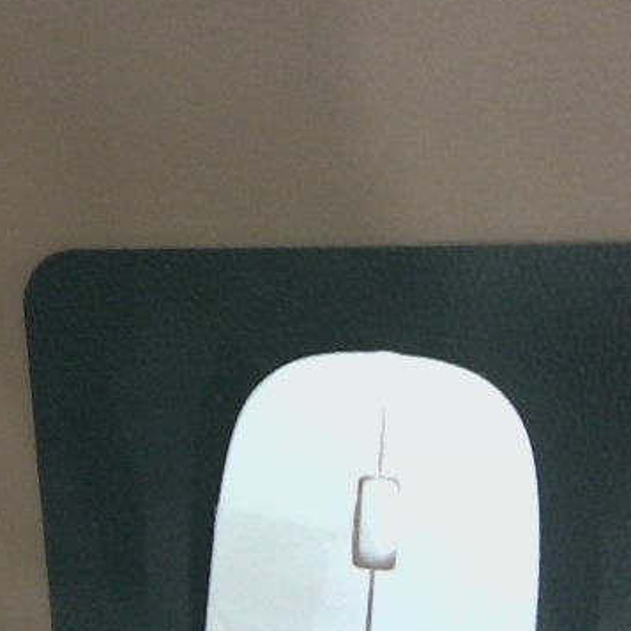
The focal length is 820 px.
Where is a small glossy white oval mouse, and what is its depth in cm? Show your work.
Position in the image: (377, 555)
Edge pixels: (214, 544), (538, 544)
Size in the image = 538 - 214 = 324 px
True size ≈ 5.5 cm
Depth = focal length * true size / size in the image = 820 * 5.5 / 324 = 13.9 cm
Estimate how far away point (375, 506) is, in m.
0.14
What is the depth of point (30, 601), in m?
0.17
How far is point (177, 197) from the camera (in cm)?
15.8
